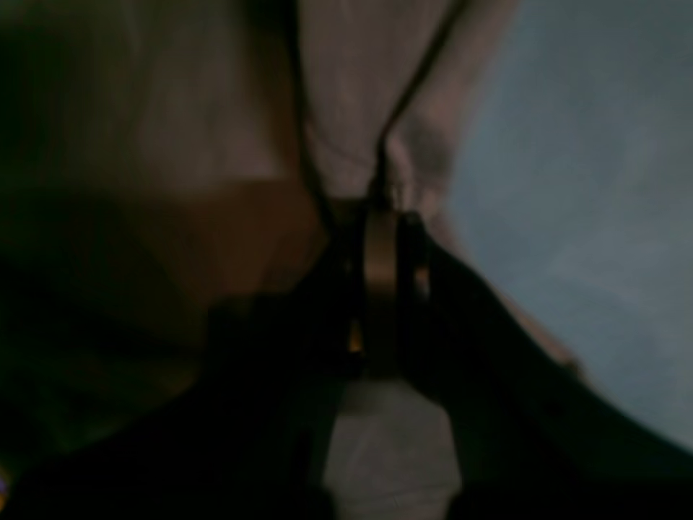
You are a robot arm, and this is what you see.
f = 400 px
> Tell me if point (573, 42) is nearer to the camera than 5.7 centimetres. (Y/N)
N
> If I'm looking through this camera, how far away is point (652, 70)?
9.3 centimetres
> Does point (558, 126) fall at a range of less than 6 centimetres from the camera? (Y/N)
N
